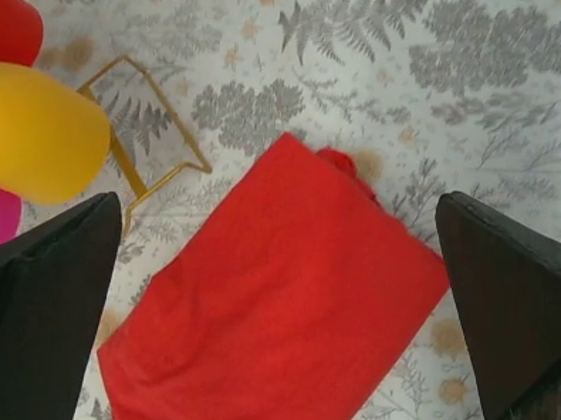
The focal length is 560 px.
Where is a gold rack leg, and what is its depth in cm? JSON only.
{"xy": [142, 193], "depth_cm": 51.7}
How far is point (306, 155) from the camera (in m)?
0.51
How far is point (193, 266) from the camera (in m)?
0.50
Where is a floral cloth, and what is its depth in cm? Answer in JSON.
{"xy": [506, 39], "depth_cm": 51.8}
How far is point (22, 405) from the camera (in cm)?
9.2
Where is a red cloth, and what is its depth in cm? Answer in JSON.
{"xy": [266, 335], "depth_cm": 45.9}
